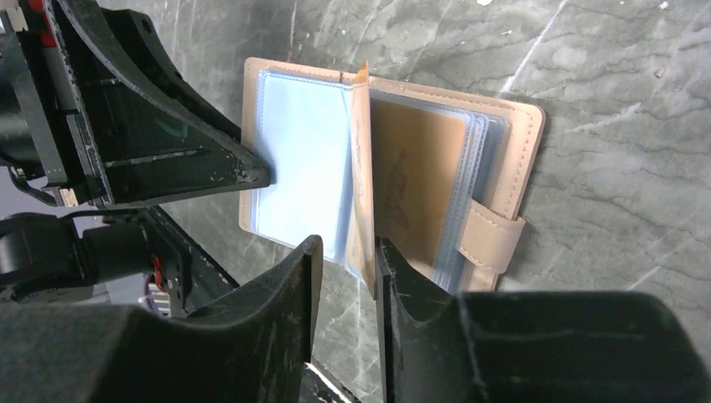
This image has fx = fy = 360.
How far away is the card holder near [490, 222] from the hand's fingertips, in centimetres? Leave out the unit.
5.6
